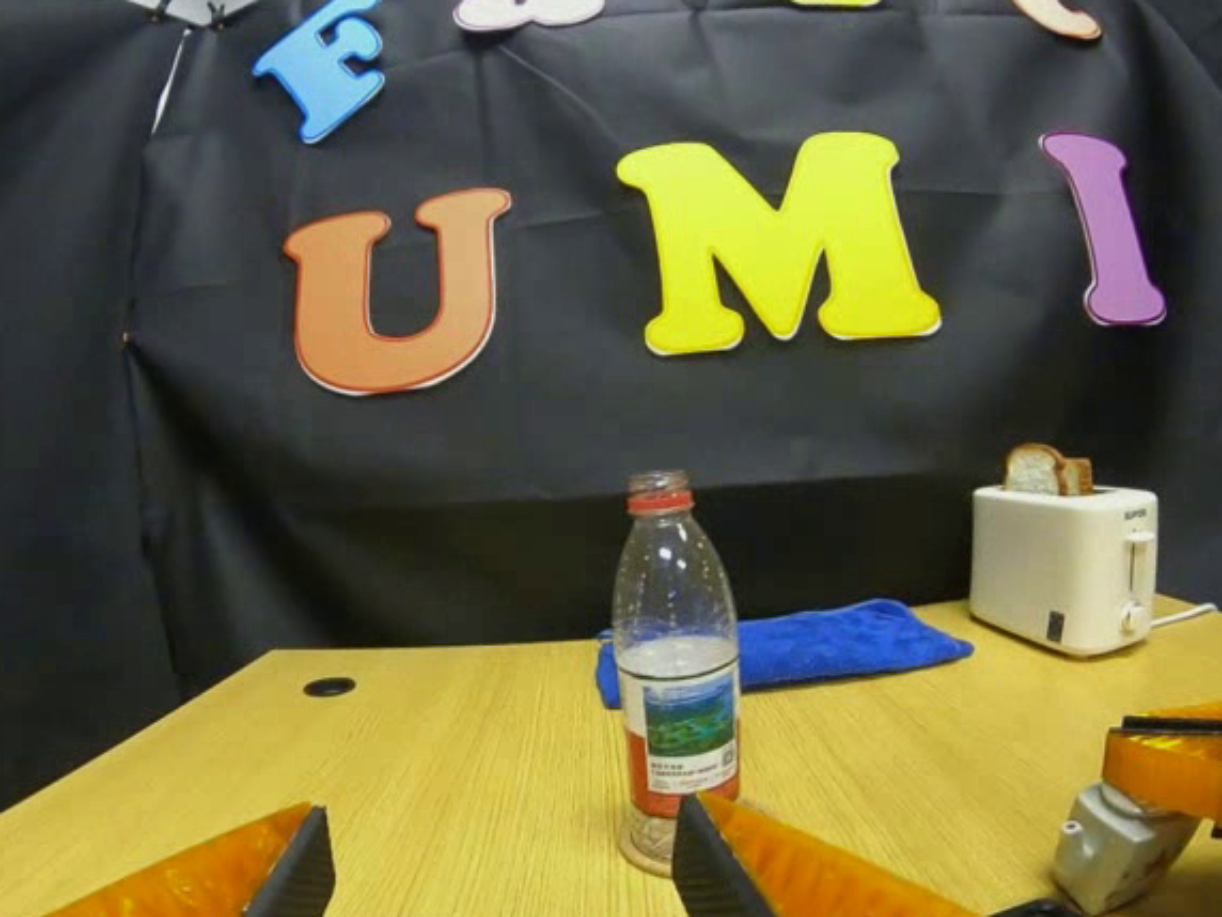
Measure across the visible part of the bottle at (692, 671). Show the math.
True span ≈ 5.5 cm
Endpoints: (618, 674), (738, 670)
Apparent span = √((738 - 618)² + (674 - 670)²) = 120 px
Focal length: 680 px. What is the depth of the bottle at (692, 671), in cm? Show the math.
Distance = focal length · true span / apparent span = 680 · 5.5 / 120 = 31.2 cm
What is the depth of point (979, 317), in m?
0.60
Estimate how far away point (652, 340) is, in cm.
67.2
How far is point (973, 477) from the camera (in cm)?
62.2
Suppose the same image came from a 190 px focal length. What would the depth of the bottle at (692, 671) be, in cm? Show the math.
Distance = focal length · true span / apparent span = 190 · 5.5 / 120 = 8.7 cm
